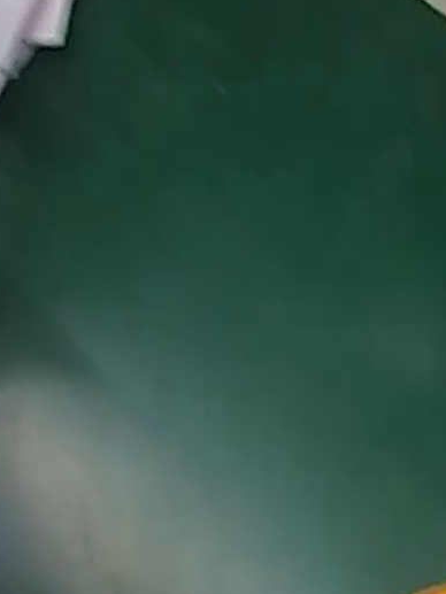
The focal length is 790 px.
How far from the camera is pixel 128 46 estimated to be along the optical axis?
0.449 meters

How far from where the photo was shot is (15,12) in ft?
1.432

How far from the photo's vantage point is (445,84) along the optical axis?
1.410 feet

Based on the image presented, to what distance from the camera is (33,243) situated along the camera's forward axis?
42.3 centimetres

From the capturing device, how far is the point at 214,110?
1.449 feet

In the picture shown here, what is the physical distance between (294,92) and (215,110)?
0.145 feet

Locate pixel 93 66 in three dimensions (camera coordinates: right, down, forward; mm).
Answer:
(-71, -126, 443)

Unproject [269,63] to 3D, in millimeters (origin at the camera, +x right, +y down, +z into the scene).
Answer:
(25, -126, 441)

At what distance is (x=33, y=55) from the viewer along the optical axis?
436 mm

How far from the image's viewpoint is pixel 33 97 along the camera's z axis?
1.425ft

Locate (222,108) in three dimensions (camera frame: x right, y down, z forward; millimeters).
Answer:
(0, -103, 442)

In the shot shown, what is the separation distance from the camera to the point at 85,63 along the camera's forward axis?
17.44 inches

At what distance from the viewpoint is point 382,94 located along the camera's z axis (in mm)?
422

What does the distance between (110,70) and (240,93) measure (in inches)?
2.86

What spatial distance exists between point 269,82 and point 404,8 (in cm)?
9.0
